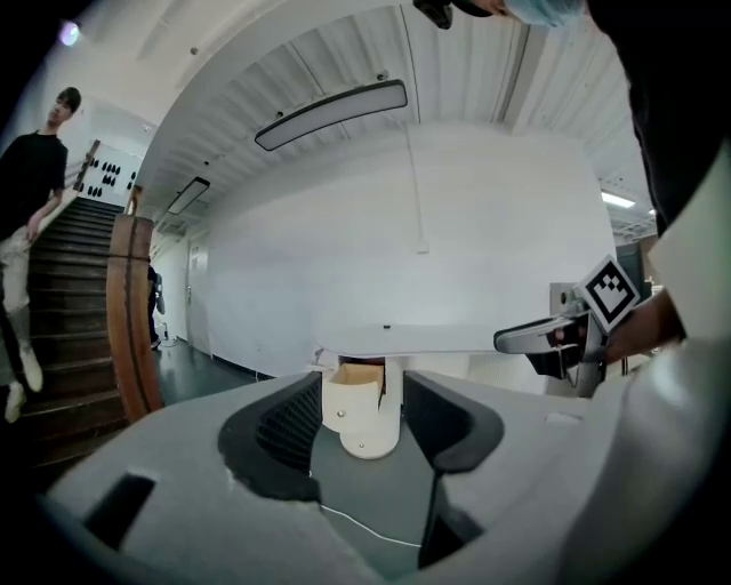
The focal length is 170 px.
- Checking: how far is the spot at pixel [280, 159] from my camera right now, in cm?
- 169.0 centimetres
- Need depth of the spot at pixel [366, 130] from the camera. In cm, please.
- 140.2 centimetres
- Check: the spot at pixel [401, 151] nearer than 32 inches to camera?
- no
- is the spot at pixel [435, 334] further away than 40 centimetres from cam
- yes
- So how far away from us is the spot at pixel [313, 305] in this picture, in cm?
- 153.8 centimetres
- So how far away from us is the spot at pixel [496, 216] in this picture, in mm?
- 1089 millimetres
